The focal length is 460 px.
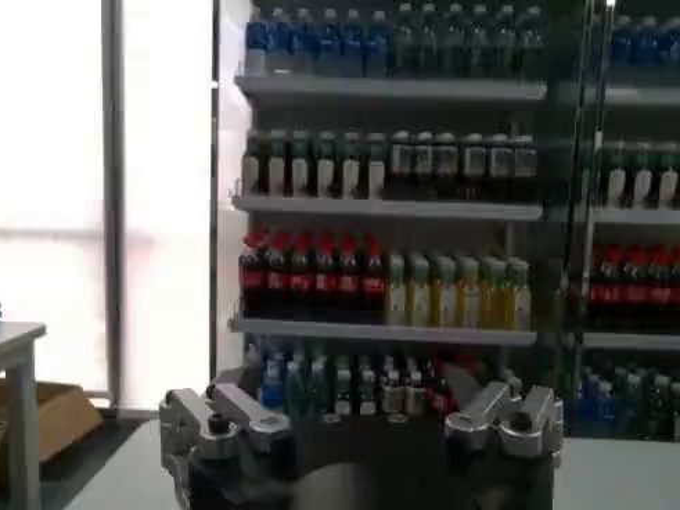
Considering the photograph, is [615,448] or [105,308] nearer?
[615,448]

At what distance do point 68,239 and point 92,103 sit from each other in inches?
23.18

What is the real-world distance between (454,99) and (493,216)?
358 mm

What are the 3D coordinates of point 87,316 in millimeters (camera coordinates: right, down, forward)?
(-1115, 273, 1979)

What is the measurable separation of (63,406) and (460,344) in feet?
4.96

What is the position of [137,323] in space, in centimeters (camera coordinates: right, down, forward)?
(-88.6, 30.0, 196.8)

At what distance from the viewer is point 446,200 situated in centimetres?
135.5

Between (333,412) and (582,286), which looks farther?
(333,412)

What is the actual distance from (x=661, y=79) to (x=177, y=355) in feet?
6.57

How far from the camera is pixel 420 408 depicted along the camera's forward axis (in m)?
1.33

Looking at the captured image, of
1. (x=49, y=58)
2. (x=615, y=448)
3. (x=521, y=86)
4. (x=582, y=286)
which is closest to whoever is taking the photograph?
(x=615, y=448)

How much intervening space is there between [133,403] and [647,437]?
1.94 m

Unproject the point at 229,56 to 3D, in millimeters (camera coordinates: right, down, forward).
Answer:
(-315, -562, 1289)

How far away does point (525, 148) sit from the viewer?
1336 mm

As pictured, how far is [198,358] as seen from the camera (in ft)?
6.49

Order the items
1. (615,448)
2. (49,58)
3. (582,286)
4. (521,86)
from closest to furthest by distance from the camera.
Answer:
(615,448) < (582,286) < (521,86) < (49,58)

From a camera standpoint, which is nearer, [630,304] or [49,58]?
[630,304]

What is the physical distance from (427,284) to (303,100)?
26.76 inches

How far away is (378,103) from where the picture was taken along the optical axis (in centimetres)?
139.1

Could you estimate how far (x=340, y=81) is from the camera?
1281 millimetres

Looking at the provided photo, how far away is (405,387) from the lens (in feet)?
4.33

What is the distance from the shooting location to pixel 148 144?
1.91 meters

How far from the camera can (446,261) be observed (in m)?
1.34
